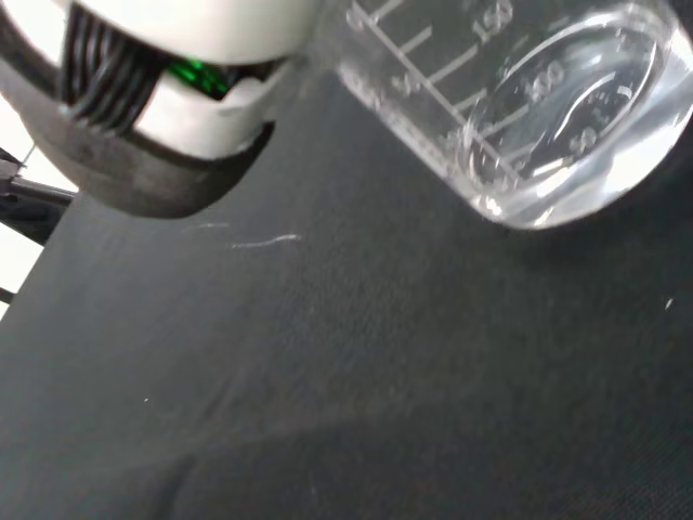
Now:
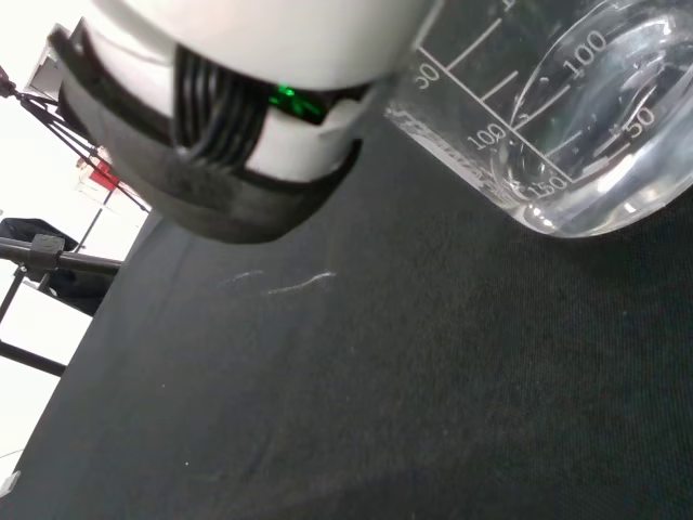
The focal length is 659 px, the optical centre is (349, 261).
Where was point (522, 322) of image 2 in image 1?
[467, 301]
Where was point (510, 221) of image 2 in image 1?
[467, 207]
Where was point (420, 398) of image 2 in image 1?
[372, 359]
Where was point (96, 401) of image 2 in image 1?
[48, 334]
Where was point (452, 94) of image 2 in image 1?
[427, 101]
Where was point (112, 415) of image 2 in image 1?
[65, 349]
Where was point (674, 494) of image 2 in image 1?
[574, 454]
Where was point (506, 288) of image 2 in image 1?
[456, 269]
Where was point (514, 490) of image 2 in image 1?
[447, 442]
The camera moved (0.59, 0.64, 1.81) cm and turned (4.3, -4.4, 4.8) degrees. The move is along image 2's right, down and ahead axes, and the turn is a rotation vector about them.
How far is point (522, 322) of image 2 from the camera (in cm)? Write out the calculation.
Same point in image 1: (467, 301)
Lens distortion: small
With the camera's turn undone = (467, 301) rotated by (-4.3, 4.4, -4.8) degrees = (526, 340)
Shift in y = 340 - 322 = 18 px
Pixels from centre = 340 - 261 = 79 px
Depth = (focal length * move down - pixels from centre * move ahead) / shift = (659 * 0.64 - 79 * 1.81) / 18 = (421.76 - 142.99) / 18 = 278.77 / 18 = 15.5 cm
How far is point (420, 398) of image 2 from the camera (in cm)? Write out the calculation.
Same point in image 1: (372, 359)
Lens distortion: small
With the camera's turn undone = (372, 359) rotated by (-4.3, 4.4, -4.8) degrees = (434, 406)
Shift in x = 434 - 420 = 14 px
Pixels from centre = 434 - 349 = 85 px
Depth = (focal length * move right - pixels from centre * move ahead) / shift = (659 * 0.59 - 85 * 1.81) / 14 = (388.81 - 153.85) / 14 = 234.96 / 14 = 16.8 cm
